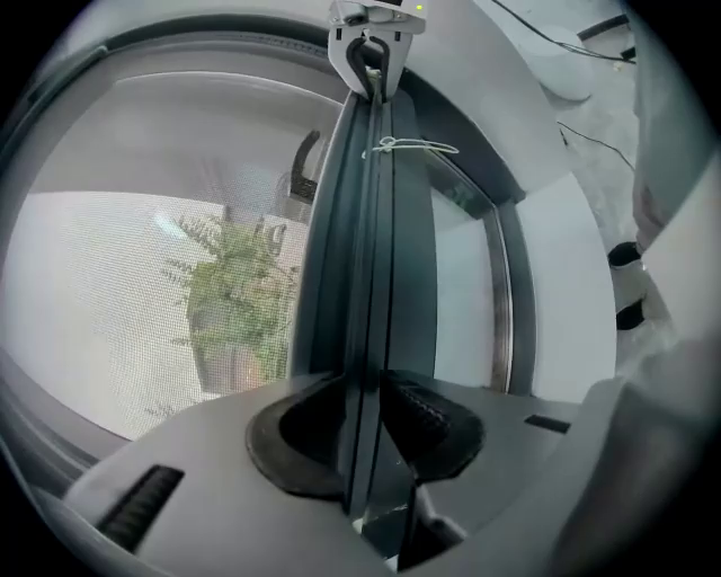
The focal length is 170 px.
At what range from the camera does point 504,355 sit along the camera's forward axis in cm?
46.9

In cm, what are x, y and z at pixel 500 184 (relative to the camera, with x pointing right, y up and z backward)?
(50.4, 38.1, -46.3)

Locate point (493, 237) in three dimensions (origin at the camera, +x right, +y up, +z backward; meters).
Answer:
(0.507, 0.198, -0.549)

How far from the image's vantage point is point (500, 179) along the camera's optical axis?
44.8cm

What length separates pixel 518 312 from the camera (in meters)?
0.475

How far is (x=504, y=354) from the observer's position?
0.470 m

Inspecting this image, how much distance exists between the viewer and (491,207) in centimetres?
55.0

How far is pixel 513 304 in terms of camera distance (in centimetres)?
49.2

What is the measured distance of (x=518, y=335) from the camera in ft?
1.506

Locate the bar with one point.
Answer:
[366,259]

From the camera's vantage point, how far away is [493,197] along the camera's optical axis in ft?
1.708
